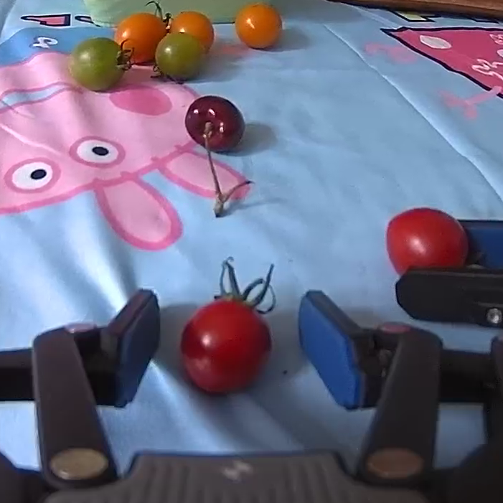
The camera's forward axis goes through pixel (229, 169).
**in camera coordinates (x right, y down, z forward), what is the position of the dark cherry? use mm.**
-10, -25, 232

